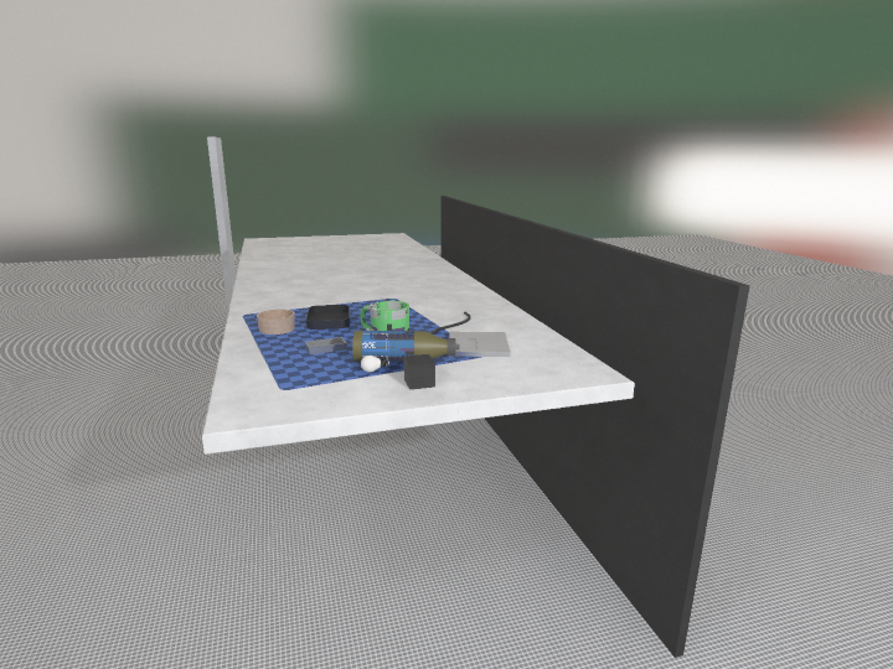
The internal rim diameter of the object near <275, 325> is 6 centimetres.
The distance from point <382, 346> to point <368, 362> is 4 centimetres.
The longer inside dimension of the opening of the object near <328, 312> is 12 centimetres.
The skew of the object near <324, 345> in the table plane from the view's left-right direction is 24°.
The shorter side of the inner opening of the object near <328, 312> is 8 centimetres.
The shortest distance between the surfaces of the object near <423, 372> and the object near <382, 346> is 4 centimetres.
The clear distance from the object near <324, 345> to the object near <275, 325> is 10 centimetres.
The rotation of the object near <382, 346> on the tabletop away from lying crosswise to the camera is 1°.
